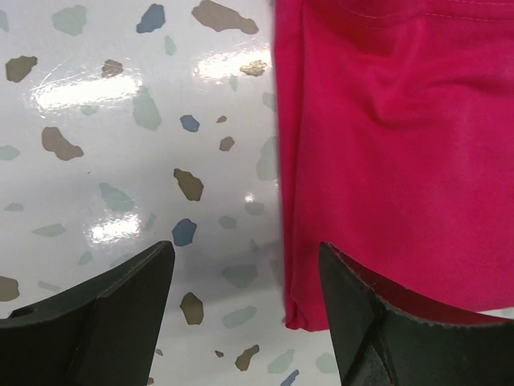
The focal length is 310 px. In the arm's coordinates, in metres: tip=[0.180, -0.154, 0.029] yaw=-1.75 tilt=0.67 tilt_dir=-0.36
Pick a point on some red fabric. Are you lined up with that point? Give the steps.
Red fabric: at (397, 88)
Where the gripper would land if lowered straight down: (240, 232)
Error right in the picture ~ 0.080 m
Error up in the picture ~ 0.076 m
Picture right, in the arm's axes = (cos(yaw), sin(yaw)) = (cos(-1.75), sin(-1.75)) = (-0.178, -0.984)
Picture up, in the arm's axes = (-sin(yaw), cos(yaw)) = (0.984, -0.178)
Move = error right * picture right + error up * picture up = 0.080 * (-0.178, -0.984) + 0.076 * (0.984, -0.178) = (0.061, -0.092) m
Goal = tip + move = (0.180, -0.154) + (0.061, -0.092) = (0.241, -0.246) m
Distance to move = sqrt(0.061**2 + (-0.092)**2) = 0.110 m
Lined up (within 0.02 m)? 0.110 >= 0.02, so no
